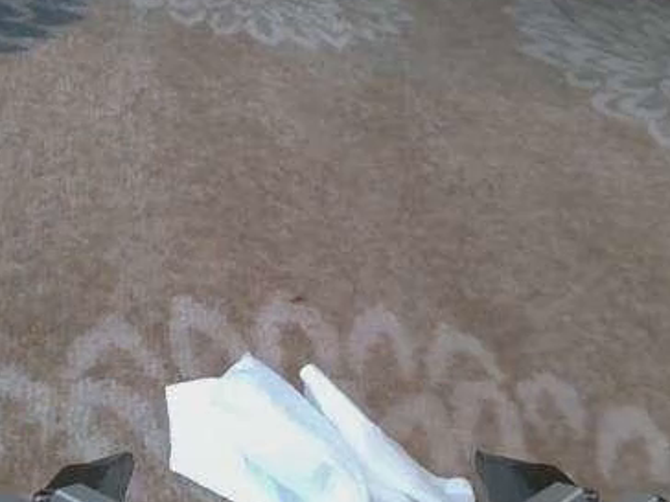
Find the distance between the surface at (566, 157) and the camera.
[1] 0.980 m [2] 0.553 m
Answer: [2]
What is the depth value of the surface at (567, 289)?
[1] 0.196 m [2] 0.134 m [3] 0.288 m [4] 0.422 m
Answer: [4]
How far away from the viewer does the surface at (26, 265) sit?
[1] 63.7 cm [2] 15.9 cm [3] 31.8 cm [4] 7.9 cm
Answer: [3]
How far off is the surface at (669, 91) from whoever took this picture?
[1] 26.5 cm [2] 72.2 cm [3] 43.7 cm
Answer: [2]
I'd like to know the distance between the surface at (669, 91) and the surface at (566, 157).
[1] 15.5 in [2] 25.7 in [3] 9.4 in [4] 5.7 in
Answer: [3]
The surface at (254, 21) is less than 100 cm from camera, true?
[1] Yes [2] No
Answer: [1]
